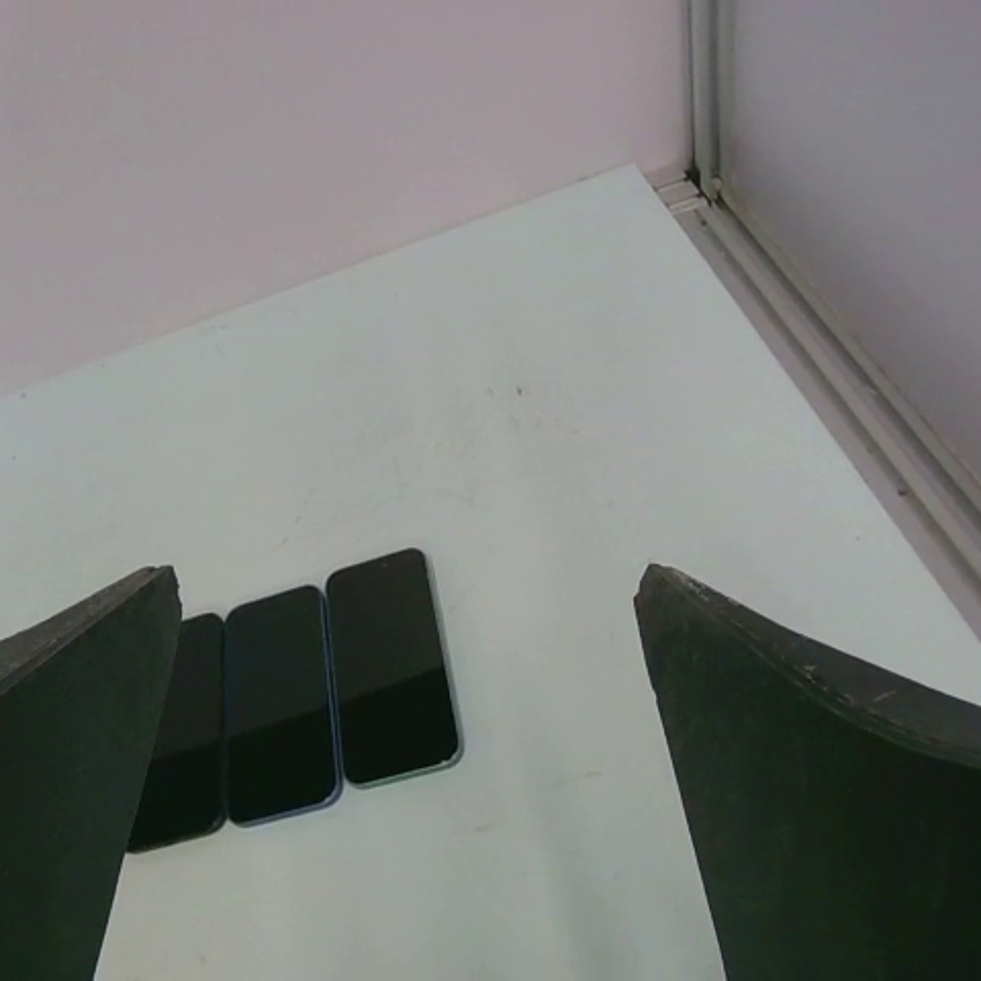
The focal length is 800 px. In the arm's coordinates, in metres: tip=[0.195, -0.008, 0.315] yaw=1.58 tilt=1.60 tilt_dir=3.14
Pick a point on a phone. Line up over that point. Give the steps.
Phone: pixel (391, 665)
Spot straight below the gripper: (615, 939)
Gap right in the image ≈ -0.108 m
Gap up in the image ≈ 0.154 m
Image right, in the arm's axes = (cos(yaw), sin(yaw)) = (cos(1.58), sin(1.58)) = (-0.009, 1.000)
Image up, in the arm's axes = (-sin(yaw), cos(yaw)) = (-1.000, -0.009)
Move = gap right × image right + gap up × image up = -0.108 × (-0.009, 1.000) + 0.154 × (-1.000, -0.009) = (-0.153, -0.109) m
New position = tip + move = (0.195, -0.008) + (-0.153, -0.109) = (0.042, -0.117) m
Distance to move = √((-0.153)² + (-0.109)²) = 0.188 m
Lined up before moving (within 0.02 m)? 0.188 ≥ 0.02, so no
